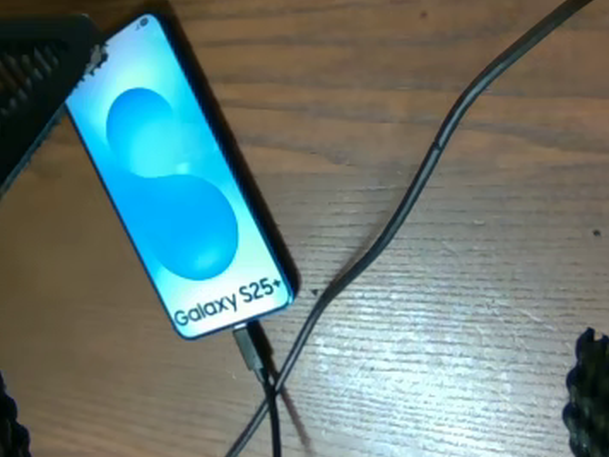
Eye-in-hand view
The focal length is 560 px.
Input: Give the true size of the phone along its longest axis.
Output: ~15.4 centimetres.
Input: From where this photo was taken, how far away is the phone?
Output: ~27.3 centimetres.
